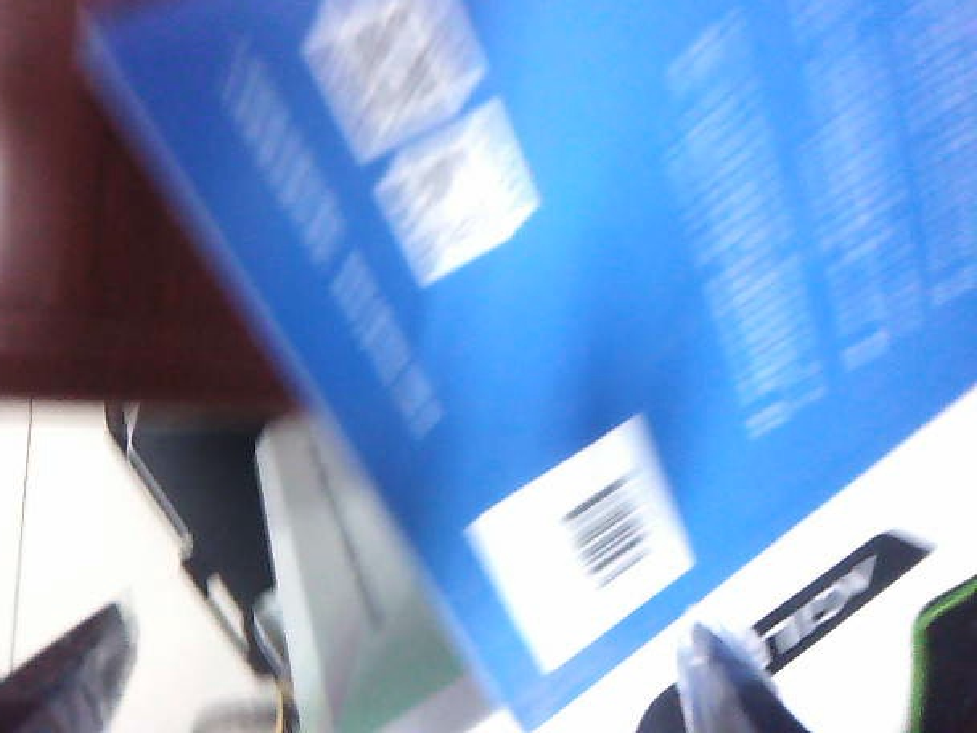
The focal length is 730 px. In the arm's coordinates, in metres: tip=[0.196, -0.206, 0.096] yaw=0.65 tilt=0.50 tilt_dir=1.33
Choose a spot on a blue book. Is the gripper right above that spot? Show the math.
Blue book: at (603, 243)
Where the gripper would land: (333, 509)
Error right in the image ≈ 0.053 m
Error up in the image ≈ 0.049 m
Image right, in the arm's axes = (cos(yaw), sin(yaw)) = (cos(0.65), sin(0.65)) = (0.796, 0.605)
Image up, in the arm's axes = (-sin(yaw), cos(yaw)) = (-0.605, 0.796)
Move = error right × image right + error up × image up = 0.053 × (0.796, 0.605) + 0.049 × (-0.605, 0.796) = (0.013, 0.071) m
Goal = tip + move = (0.196, -0.206) + (0.013, 0.071) = (0.209, -0.135) m
Distance to move = √(0.013² + 0.071²) = 0.072 m
Lined up (within 0.02 m)? 0.072 ≥ 0.02, so no
